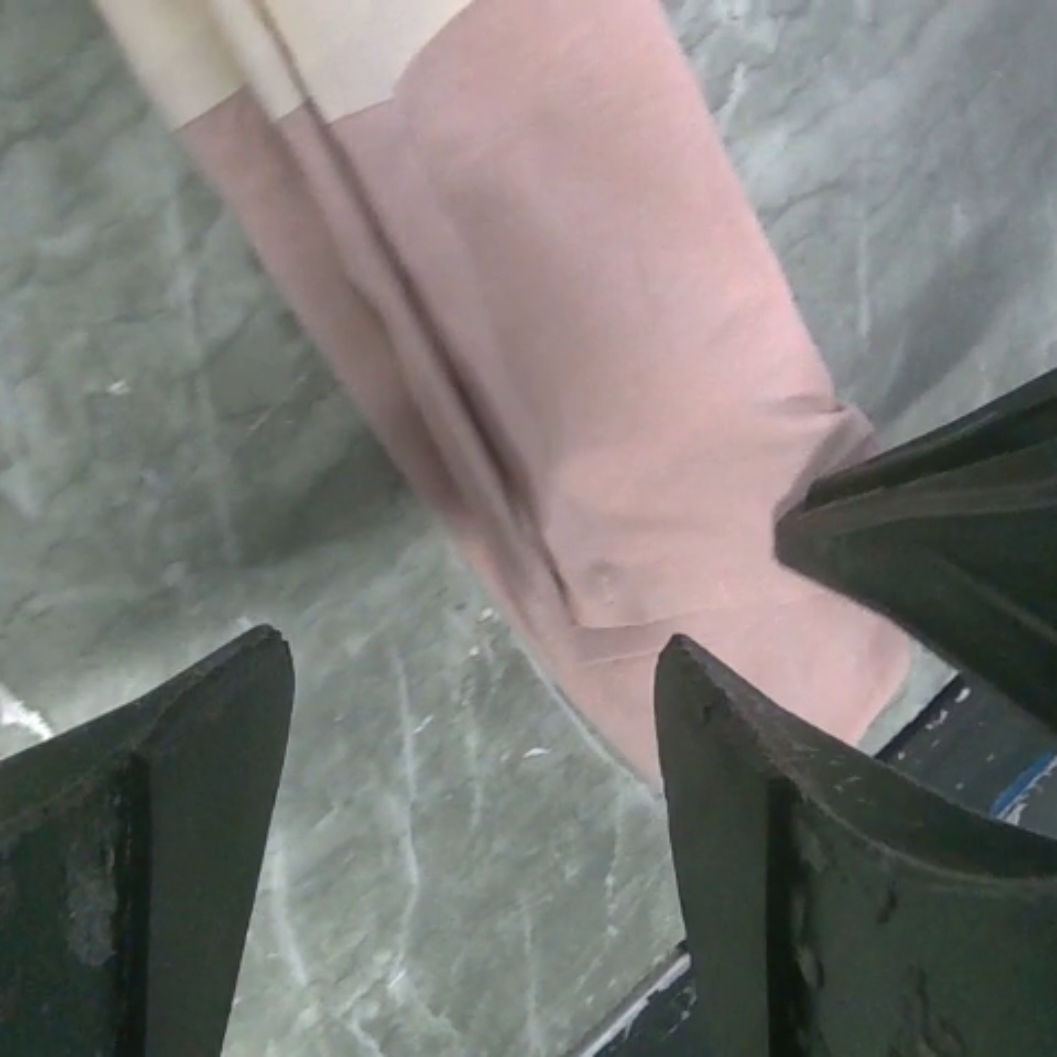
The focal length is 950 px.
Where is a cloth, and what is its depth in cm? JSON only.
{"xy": [461, 159], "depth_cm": 15.4}
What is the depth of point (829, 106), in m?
0.20
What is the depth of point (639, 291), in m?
0.18
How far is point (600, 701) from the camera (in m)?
0.21
